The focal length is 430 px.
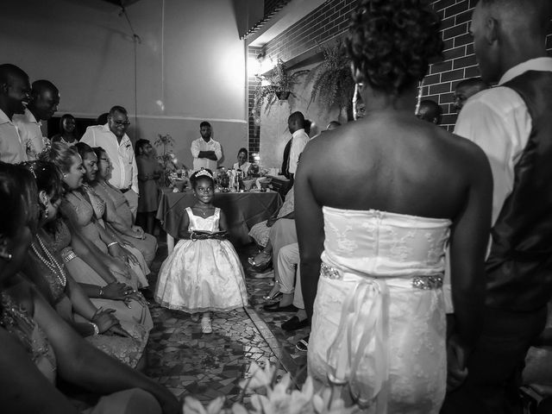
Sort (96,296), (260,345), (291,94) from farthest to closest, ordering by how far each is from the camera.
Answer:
(291,94)
(260,345)
(96,296)

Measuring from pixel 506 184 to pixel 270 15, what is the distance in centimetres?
761

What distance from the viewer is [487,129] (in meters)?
1.29

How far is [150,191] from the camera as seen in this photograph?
7.09 m

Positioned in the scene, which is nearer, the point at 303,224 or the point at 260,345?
the point at 303,224

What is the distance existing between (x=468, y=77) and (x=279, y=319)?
8.74ft

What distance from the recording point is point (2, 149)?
3.33 m

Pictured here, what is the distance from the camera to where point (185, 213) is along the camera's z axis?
12.3 ft

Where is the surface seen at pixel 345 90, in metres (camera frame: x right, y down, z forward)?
(0.93, -1.56, 5.71)

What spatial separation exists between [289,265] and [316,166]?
2.73 m

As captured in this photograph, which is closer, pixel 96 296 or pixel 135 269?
pixel 96 296

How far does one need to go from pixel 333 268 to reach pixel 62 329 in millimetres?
961

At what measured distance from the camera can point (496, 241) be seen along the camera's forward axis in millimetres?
1315

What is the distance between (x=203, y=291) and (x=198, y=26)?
806 centimetres

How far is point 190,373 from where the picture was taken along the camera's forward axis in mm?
2830

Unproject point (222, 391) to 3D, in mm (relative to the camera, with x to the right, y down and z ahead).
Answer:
(-328, 1122, 2607)

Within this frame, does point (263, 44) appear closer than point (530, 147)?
No

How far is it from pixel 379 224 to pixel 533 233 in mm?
583

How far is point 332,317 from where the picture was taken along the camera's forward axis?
3.90 feet

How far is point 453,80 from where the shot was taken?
3.85m

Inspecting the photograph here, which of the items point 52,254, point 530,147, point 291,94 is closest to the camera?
point 530,147

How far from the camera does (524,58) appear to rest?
1381 mm

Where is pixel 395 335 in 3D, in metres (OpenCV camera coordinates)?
(0.31, 0.33, 1.11)
